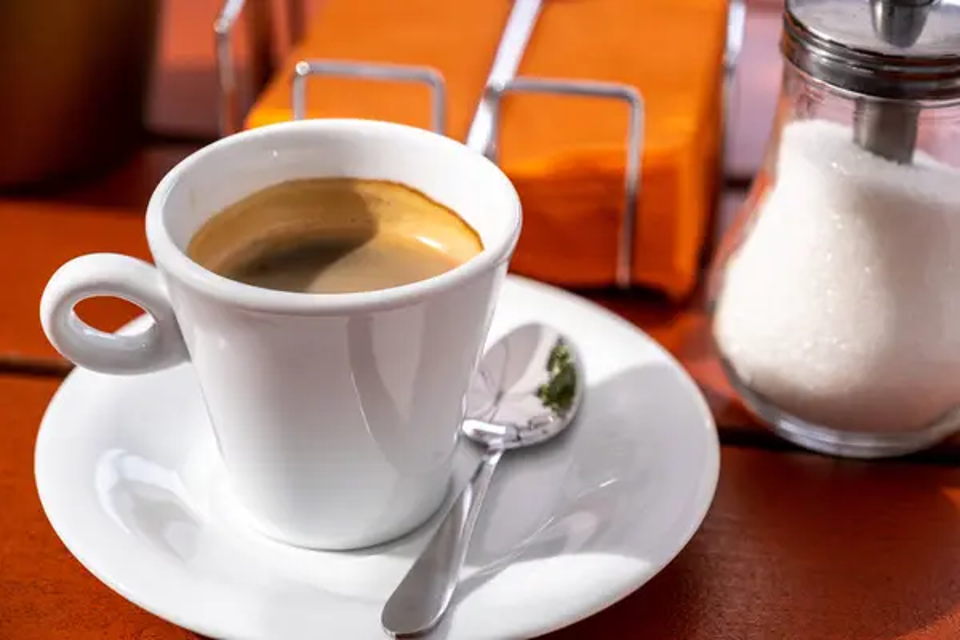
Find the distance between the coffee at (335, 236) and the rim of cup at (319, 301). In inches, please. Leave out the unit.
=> 3.0
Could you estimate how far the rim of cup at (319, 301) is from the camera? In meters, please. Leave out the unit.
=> 0.334
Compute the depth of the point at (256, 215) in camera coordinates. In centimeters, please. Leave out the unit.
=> 39.7
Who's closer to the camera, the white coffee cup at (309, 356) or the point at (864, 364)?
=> white coffee cup at (309, 356)
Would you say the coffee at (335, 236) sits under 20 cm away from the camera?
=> no
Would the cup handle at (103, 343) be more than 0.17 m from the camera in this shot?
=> yes
